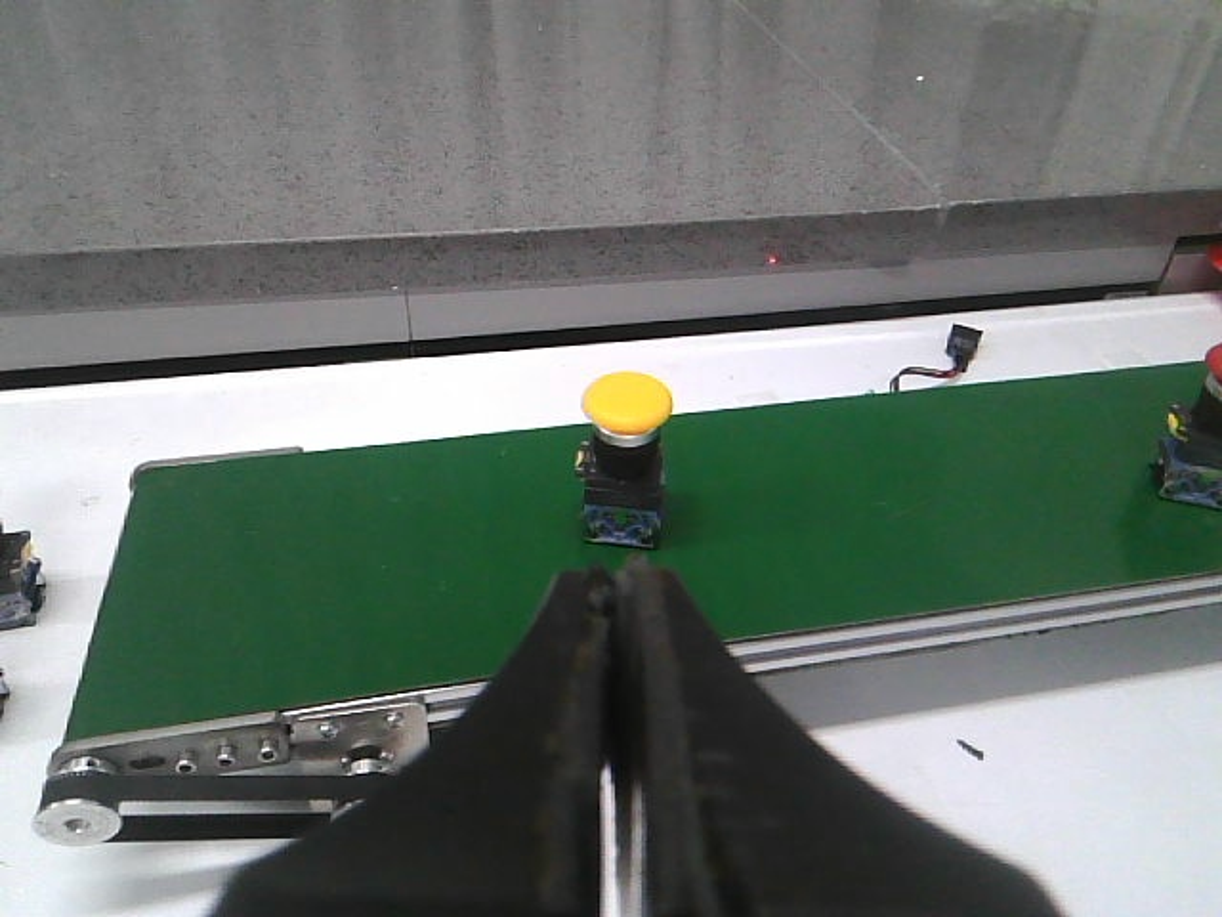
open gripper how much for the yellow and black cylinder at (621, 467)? 3.7 centimeters.
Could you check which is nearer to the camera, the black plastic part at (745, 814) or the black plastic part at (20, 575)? The black plastic part at (745, 814).
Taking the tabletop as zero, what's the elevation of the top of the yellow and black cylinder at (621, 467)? 14.3 centimeters.
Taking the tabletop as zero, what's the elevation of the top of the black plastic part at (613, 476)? 12.2 centimeters.
